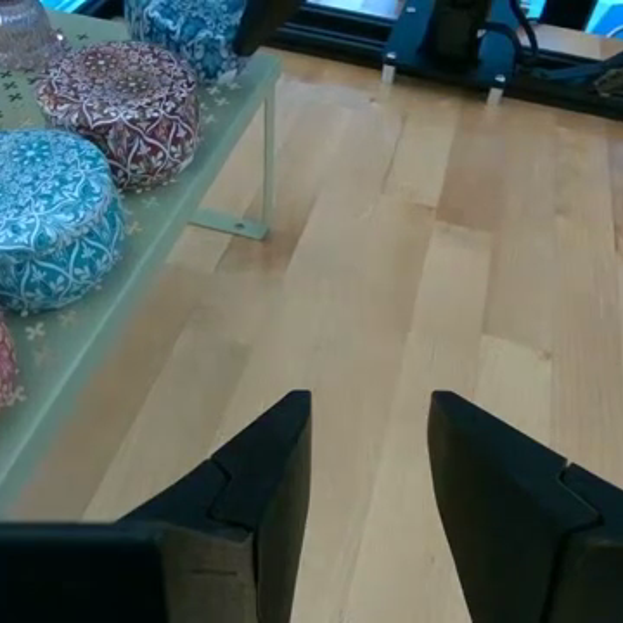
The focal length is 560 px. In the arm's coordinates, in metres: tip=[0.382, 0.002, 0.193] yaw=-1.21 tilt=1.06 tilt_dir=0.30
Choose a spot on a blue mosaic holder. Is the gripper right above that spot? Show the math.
Blue mosaic holder: pixel (12, 201)
Where the gripper would land: below the image
Offset right in the image ≈ -0.104 m
Offset up in the image ≈ 0.086 m
Image right, in the arm's axes = (cos(yaw), sin(yaw)) = (cos(-1.21), sin(-1.21)) = (0.353, -0.936)
Image up, in the arm's axes = (-sin(yaw), cos(yaw)) = (0.936, 0.353)
Move = offset right × image right + offset up × image up = -0.104 × (0.353, -0.936) + 0.086 × (0.936, 0.353) = (0.044, 0.128) m
Goal = tip + move = (0.382, 0.002) + (0.044, 0.128) = (0.426, 0.130) m
Distance to move = √(0.044² + 0.128²) = 0.135 m
Lined up (within 0.02 m)? 0.135 ≥ 0.02, so no
